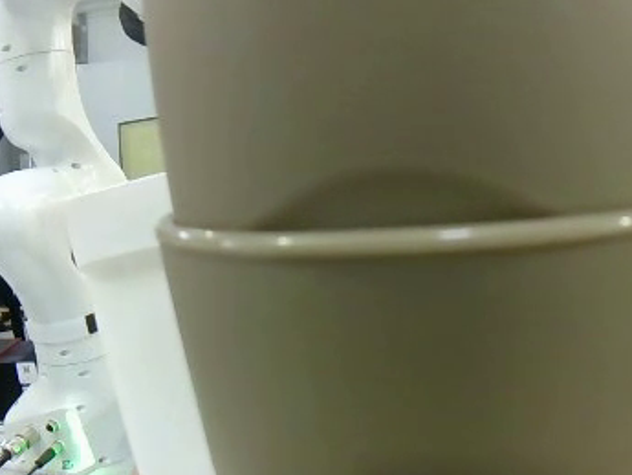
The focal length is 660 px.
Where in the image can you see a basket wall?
(138, 364)

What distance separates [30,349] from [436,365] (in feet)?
7.96

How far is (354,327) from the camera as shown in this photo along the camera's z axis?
2.73 inches

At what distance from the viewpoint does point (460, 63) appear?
0.206 feet

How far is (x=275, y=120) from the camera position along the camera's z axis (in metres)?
0.07

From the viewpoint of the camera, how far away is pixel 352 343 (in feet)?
0.23

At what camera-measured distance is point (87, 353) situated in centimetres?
81.2

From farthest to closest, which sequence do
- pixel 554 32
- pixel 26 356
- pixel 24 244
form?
1. pixel 26 356
2. pixel 24 244
3. pixel 554 32

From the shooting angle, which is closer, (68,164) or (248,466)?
(248,466)

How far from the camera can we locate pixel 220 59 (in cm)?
7.2

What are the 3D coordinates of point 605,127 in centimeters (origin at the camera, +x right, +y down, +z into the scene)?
(3.0, -1.2, 6.4)

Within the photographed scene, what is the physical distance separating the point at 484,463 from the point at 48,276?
762mm

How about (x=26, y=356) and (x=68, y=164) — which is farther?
(x=26, y=356)

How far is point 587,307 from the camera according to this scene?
0.07 metres

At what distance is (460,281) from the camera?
0.07 metres

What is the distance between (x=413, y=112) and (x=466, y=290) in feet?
0.06

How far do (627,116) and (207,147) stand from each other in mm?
47

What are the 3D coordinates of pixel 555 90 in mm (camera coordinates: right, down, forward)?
(24, -15, 63)
